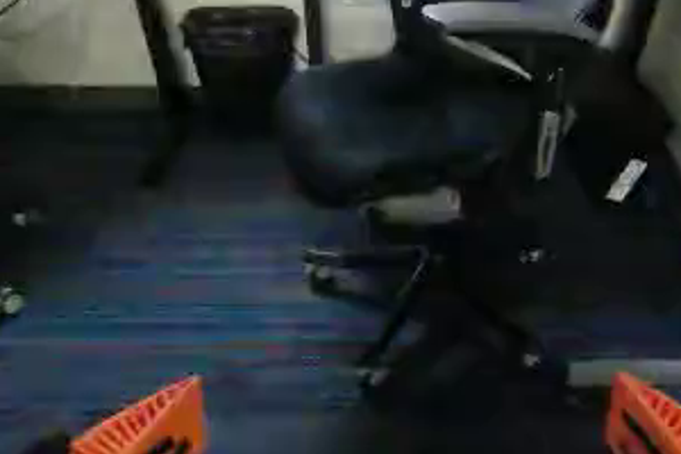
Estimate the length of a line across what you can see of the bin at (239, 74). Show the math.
Actual size: about 42.9 cm
Edge pixels: (239, 7), (239, 132)
Apparent size = 132 - 7 = 125 px
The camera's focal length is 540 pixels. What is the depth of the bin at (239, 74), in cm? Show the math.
Distance from the camera = focal length * actual size / apparent size = 540 * 42.9 / 125 = 185.3 cm
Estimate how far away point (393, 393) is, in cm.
117.6
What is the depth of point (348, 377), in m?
1.210
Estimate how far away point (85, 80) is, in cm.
215.7
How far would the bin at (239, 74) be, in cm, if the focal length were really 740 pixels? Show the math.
Distance from the camera = focal length * actual size / apparent size = 740 * 42.9 / 125 = 254.0 cm
